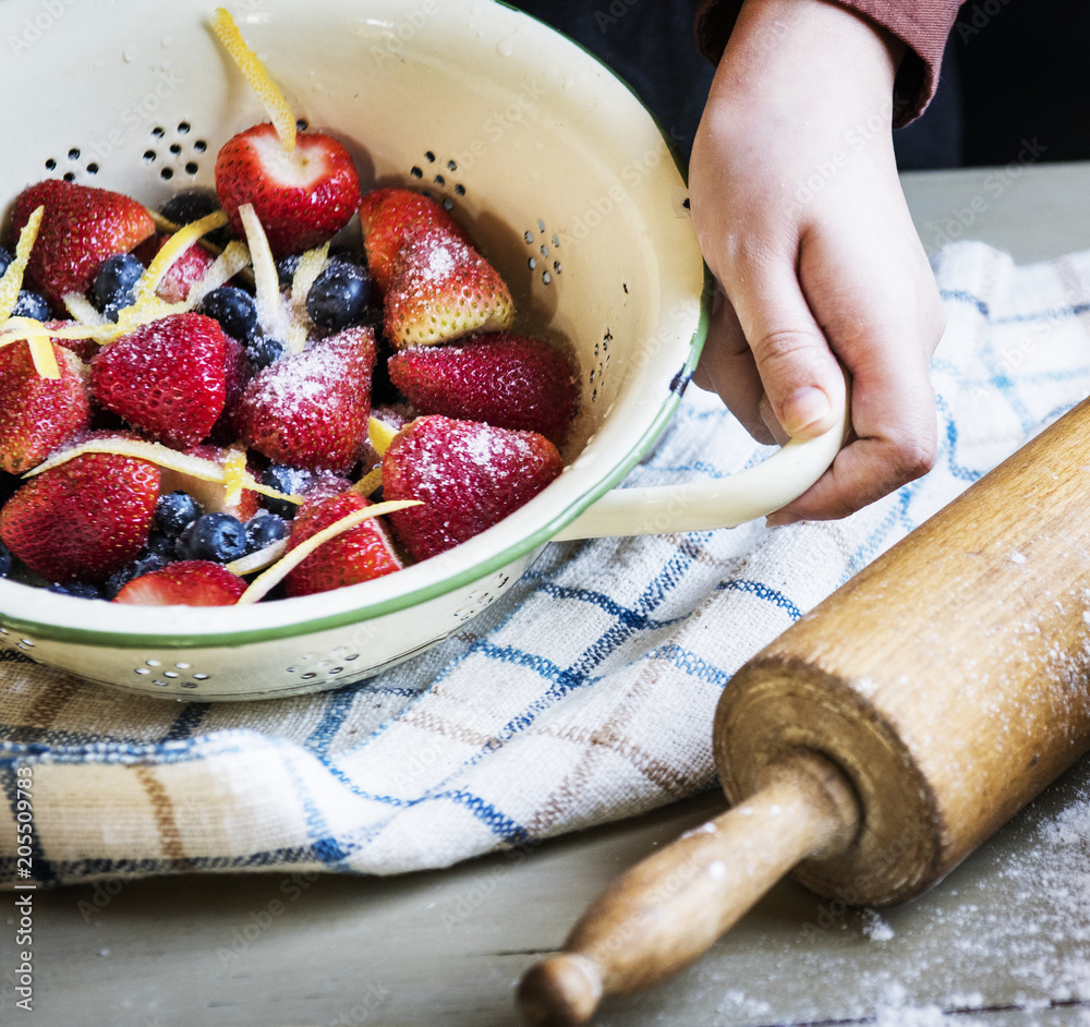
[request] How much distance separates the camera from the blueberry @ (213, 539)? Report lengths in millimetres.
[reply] 349 millimetres
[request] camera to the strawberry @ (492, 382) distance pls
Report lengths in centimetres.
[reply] 38.3 centimetres
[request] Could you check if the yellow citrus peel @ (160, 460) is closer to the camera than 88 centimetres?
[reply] yes
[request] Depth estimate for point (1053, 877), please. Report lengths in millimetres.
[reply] 318 millimetres
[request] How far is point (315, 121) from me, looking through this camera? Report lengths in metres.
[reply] 0.433 metres
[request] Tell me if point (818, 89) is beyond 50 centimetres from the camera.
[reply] no
